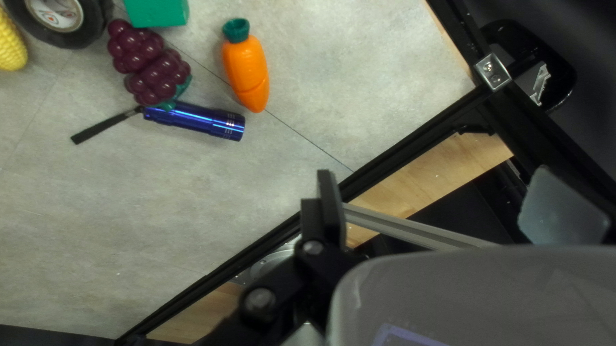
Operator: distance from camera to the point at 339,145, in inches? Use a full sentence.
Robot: The distance between the lens and the point at 339,145 is 15.3 in.
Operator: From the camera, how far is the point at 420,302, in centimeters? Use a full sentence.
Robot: Measured from the camera, the point at 420,302 is 7.1 cm away.
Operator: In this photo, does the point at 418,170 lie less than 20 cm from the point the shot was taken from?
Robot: No.
